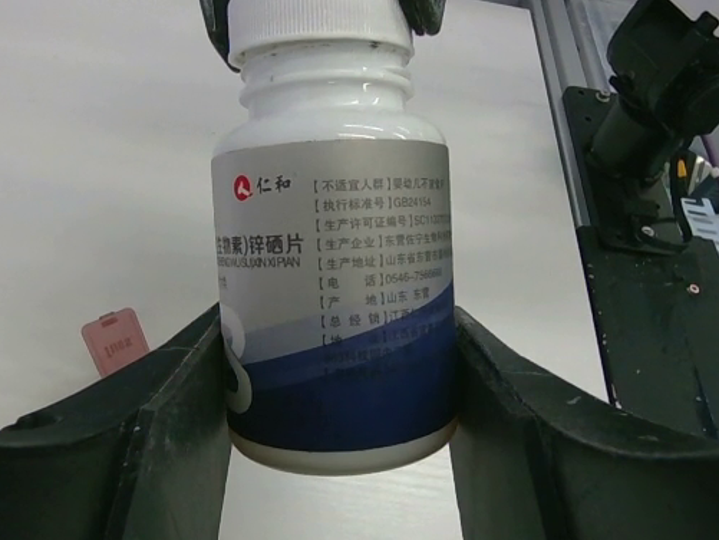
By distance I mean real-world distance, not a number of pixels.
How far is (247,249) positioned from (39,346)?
283 millimetres

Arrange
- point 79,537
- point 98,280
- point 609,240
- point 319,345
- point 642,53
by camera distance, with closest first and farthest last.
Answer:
point 79,537
point 319,345
point 98,280
point 642,53
point 609,240

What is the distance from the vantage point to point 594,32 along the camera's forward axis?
642 millimetres

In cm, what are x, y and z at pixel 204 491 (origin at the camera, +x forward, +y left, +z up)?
(10.9, 3.0, -4.3)

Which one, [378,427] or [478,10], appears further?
[478,10]

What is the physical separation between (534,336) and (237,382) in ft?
1.043

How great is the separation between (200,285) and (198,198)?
75mm

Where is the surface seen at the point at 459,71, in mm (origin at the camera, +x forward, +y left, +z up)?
(556, -100, 199)

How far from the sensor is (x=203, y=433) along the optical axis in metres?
0.107

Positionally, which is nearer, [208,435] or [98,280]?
[208,435]

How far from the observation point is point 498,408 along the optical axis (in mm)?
93

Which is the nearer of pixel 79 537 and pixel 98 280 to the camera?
pixel 79 537

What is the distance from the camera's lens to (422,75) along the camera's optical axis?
541 millimetres

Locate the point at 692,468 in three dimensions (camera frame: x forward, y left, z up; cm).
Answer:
(4.4, -2.5, -1.5)

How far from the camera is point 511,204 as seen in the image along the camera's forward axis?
460mm

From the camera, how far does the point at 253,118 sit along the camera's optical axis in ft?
0.361

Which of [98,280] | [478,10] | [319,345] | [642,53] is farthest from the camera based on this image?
[478,10]

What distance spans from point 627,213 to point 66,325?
0.423 m

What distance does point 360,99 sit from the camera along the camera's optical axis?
0.104 meters

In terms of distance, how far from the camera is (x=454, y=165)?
47.5 cm

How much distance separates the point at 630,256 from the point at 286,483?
31.5 centimetres

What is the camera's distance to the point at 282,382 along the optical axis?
0.102 meters

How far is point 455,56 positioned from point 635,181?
0.711 feet
